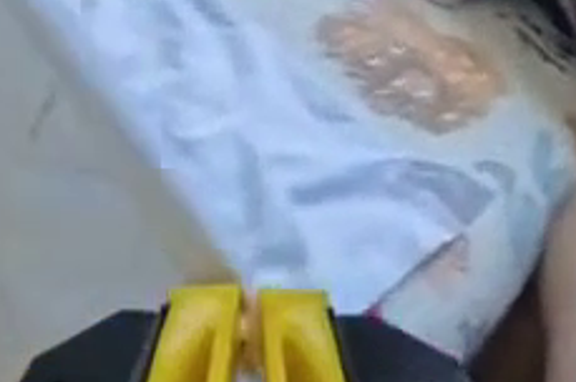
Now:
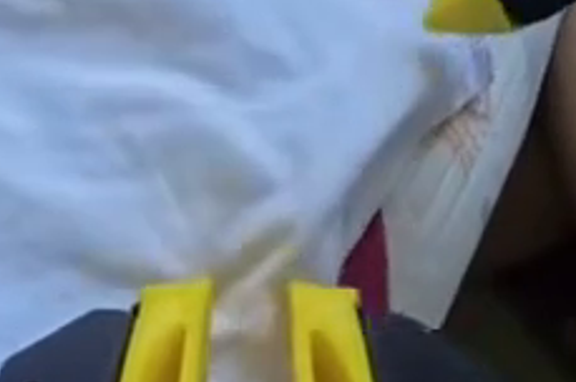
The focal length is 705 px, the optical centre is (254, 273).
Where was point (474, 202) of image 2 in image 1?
[457, 320]
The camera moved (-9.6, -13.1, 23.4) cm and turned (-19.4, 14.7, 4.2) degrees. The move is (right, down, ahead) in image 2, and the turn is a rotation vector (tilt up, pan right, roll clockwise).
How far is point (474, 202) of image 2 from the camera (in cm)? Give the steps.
Same point in image 1: (457, 320)
Lens distortion: too large to triangulate
Estimated depth ≈ 34.5 cm
